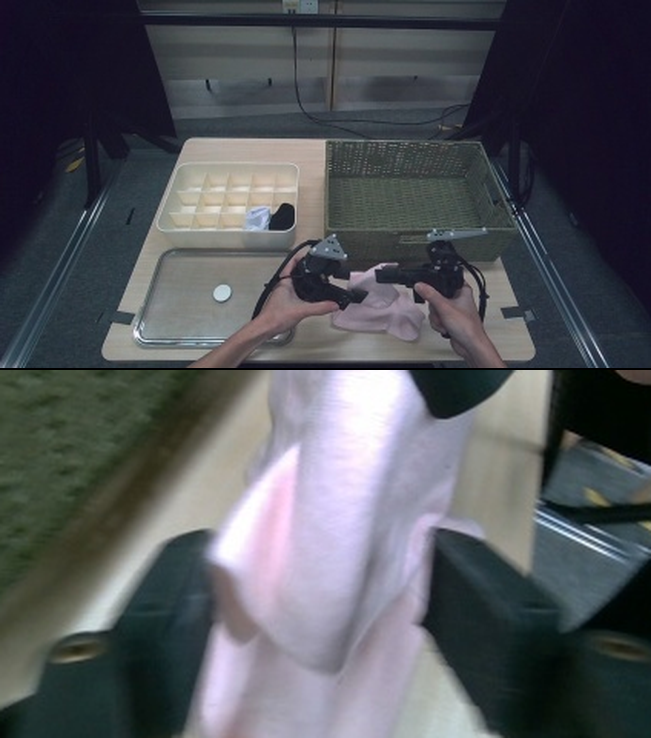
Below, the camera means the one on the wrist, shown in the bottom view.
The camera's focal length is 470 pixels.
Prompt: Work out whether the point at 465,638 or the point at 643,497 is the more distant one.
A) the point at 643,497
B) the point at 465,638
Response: A) the point at 643,497

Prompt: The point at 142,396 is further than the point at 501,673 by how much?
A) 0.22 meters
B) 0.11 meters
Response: B) 0.11 meters

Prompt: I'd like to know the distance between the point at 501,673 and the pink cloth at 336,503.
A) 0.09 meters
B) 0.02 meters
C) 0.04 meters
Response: C) 0.04 meters

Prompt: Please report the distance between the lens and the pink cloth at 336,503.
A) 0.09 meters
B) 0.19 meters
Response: A) 0.09 meters

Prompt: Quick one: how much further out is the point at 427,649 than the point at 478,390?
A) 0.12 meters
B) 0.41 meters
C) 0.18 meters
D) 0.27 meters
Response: A) 0.12 meters

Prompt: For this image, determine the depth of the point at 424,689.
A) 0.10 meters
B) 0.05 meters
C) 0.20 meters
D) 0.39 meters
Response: C) 0.20 meters

